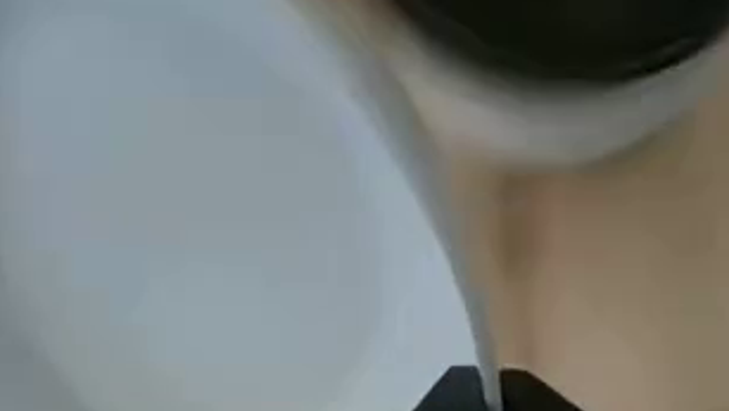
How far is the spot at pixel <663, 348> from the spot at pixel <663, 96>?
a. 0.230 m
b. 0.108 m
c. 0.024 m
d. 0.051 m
b.
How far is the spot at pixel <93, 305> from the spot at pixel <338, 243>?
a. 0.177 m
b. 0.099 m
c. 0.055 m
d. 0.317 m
c.
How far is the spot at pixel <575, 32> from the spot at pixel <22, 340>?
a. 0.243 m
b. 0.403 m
a.
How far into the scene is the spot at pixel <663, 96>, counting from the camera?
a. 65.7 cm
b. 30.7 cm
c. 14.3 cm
b.
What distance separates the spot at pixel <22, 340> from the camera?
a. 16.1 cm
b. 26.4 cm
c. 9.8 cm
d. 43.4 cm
a.
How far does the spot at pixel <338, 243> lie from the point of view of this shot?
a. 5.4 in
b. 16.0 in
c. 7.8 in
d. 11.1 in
a.
